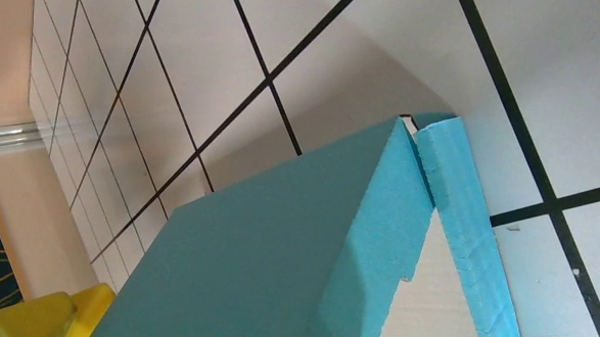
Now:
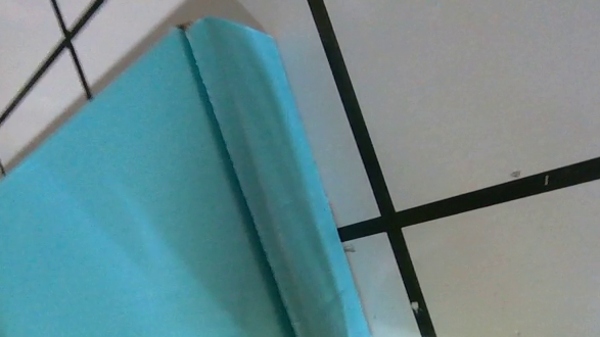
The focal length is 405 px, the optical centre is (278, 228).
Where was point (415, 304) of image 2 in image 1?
[576, 271]
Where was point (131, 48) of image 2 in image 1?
[323, 83]
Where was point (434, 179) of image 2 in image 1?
[593, 171]
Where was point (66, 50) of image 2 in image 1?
[268, 88]
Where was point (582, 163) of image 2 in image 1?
out of view
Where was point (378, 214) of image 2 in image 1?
[540, 201]
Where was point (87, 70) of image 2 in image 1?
[285, 101]
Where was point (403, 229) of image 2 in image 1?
[564, 211]
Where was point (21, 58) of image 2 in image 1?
[229, 95]
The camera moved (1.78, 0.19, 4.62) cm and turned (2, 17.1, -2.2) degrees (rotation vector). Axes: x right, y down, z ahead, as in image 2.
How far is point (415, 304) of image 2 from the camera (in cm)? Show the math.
Match in image 1: (576, 271)
Lens distortion: small
Without the rotation = (576, 271) rotated by (-2, -17.1, 2.2) degrees = (418, 286)
Parallax in y = 286 − 304 = -18 px
Pixels from centre = 286 − 228 = 58 px
Depth = (focal length × move down − pixels from centre × move ahead) ÷ parallax = (405 × 0.19 − 58 × 4.62) ÷ (-18) = (76.95 − 267.96) ÷ (-18) = -191.01 ÷ (-18) = 10.6 cm
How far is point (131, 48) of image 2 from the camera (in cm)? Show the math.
Match in image 1: (323, 83)
Lens distortion: small
Without the rotation = (323, 83) rotated by (-2, -17.1, 2.2) degrees = (207, 97)
Parallax in x = 207 − 131 = 76 px
Pixels from centre = 207 − 278 = -71 px
Depth = (focal length × move right − pixels from centre × move ahead) ÷ parallax = (405 × 1.78 − (-71) × 4.62) ÷ 76 = (720.9 − (-328.02)) ÷ 76 = 1048.92 ÷ 76 = 13.8 cm
